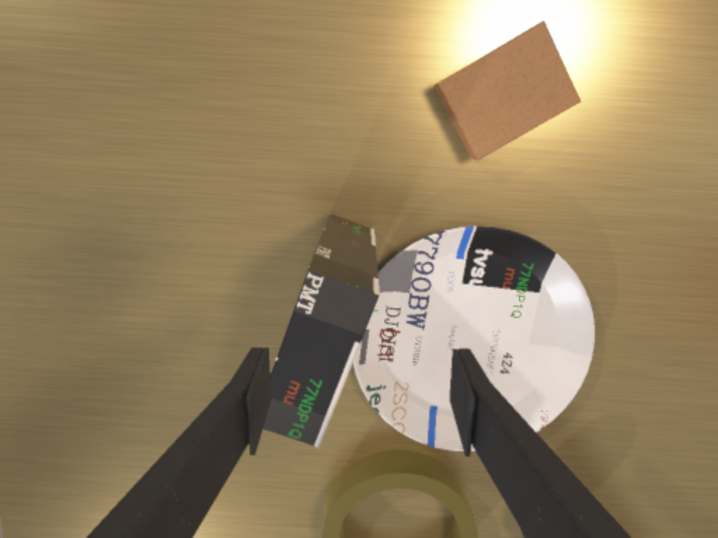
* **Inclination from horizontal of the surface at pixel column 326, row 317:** 0 degrees
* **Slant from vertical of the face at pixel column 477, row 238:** 54 degrees
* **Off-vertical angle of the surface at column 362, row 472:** 1 degree
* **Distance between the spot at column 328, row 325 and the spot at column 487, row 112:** 148 mm
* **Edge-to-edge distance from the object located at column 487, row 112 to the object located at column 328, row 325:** 66 mm
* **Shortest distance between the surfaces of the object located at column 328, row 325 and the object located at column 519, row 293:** 6 mm
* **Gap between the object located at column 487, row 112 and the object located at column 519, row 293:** 36 mm
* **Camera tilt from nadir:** 15 degrees
